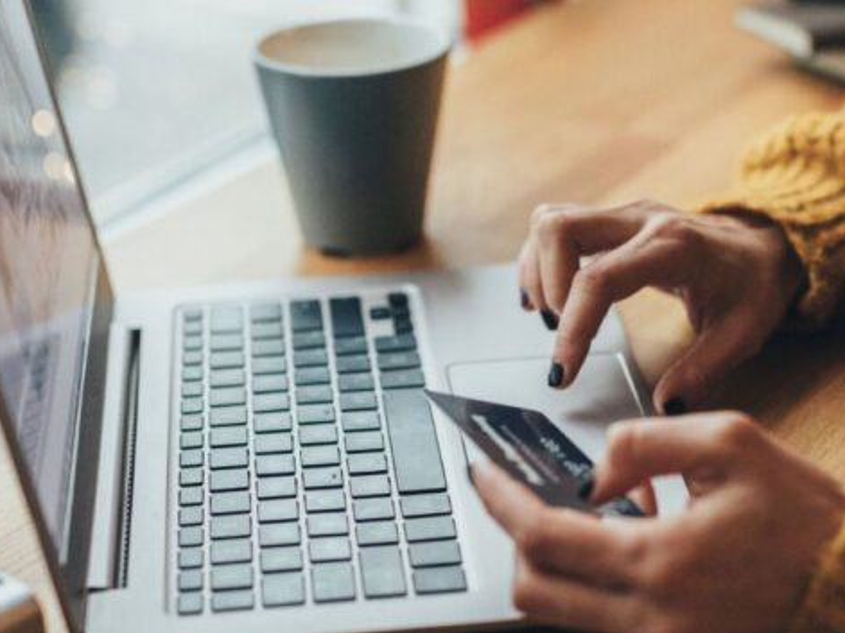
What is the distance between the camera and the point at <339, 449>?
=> 5.1 feet
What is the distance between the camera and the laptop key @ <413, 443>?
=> 5.1 feet
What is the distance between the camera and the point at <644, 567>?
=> 4.5 feet
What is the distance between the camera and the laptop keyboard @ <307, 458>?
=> 5.1 feet
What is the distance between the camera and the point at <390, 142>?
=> 6.0 feet
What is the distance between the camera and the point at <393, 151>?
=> 6.0 feet
